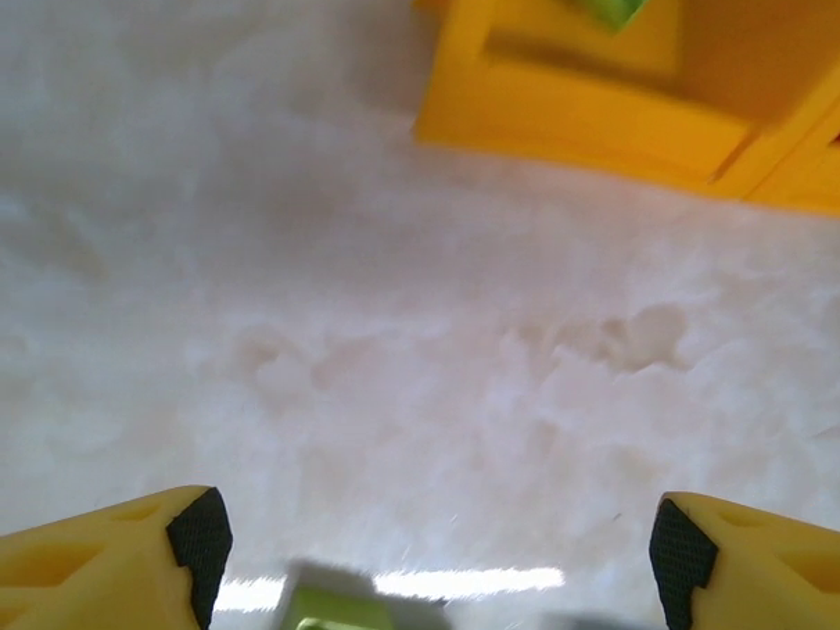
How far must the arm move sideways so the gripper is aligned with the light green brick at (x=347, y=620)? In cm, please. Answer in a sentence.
Taken left-right from the claw, the light green brick at (x=347, y=620) is located 2.9 centimetres to the left.
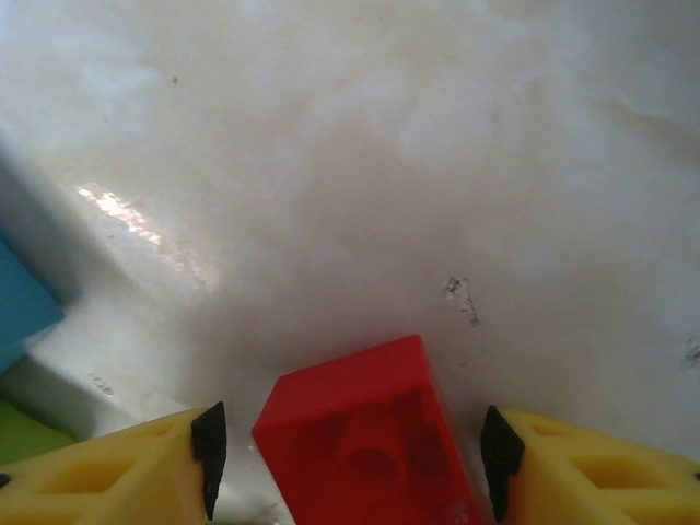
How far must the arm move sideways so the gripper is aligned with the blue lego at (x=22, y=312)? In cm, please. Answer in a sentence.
Taken left-right from the claw, the blue lego at (x=22, y=312) is located 6.6 centimetres to the left.
